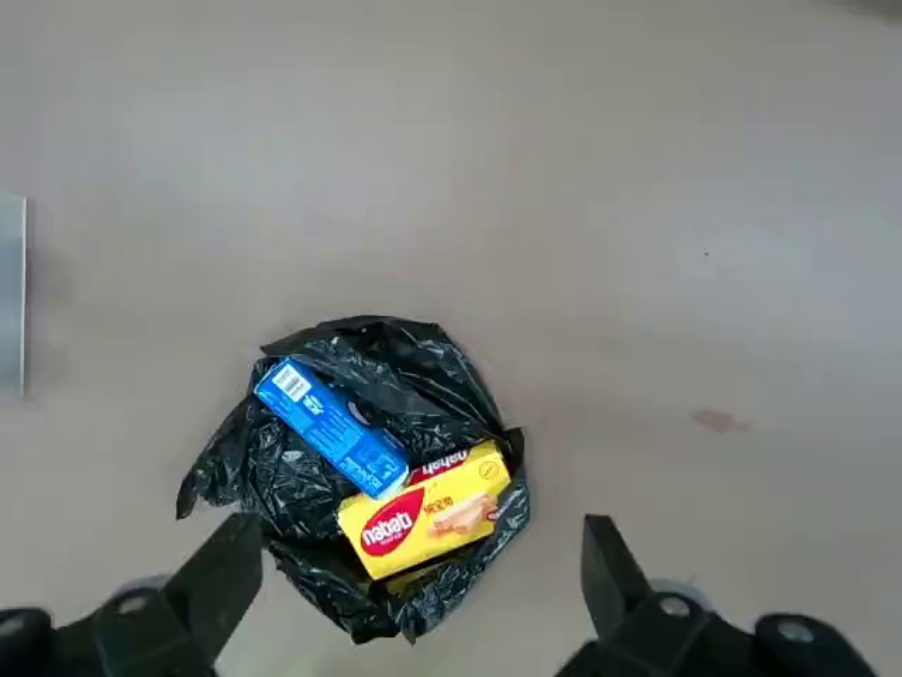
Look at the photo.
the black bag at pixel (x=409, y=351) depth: 58.9cm
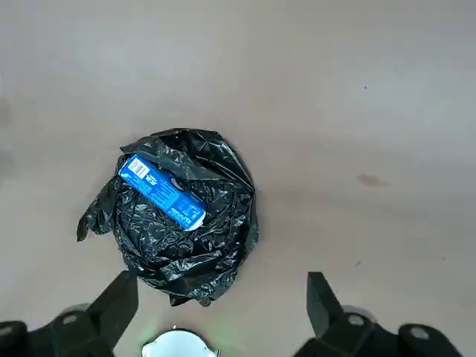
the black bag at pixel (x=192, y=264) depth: 63.6cm
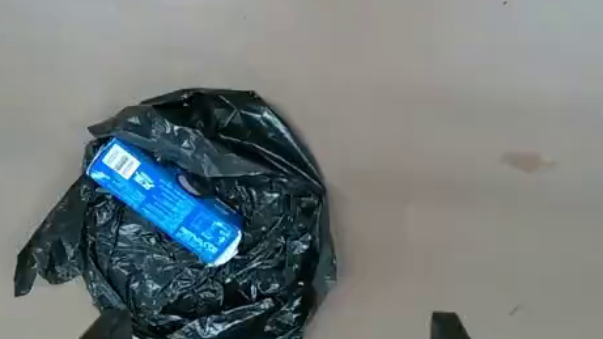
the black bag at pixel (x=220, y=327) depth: 63.5cm
